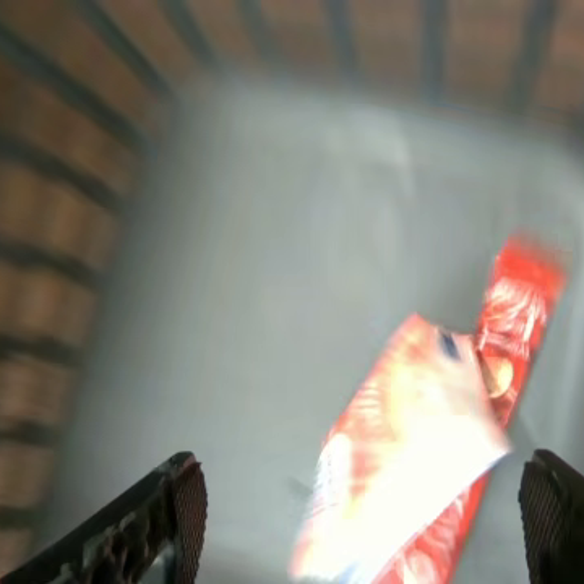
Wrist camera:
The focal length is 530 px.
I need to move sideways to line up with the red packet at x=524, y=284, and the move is 6.6 cm right.
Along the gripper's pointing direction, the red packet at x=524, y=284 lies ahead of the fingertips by 12.7 cm.
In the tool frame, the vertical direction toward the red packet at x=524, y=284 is down.
